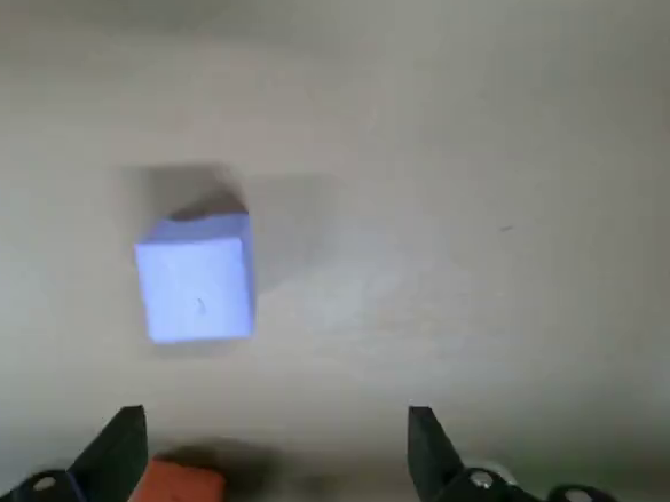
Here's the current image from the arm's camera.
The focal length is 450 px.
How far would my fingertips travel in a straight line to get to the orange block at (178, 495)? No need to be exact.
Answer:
9 in
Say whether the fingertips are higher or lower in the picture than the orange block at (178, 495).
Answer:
higher
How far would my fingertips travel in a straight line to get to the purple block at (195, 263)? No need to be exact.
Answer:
4 in
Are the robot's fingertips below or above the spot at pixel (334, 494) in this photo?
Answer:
above
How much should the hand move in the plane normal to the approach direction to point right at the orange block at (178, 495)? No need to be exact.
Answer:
left 3 in; down 6 in
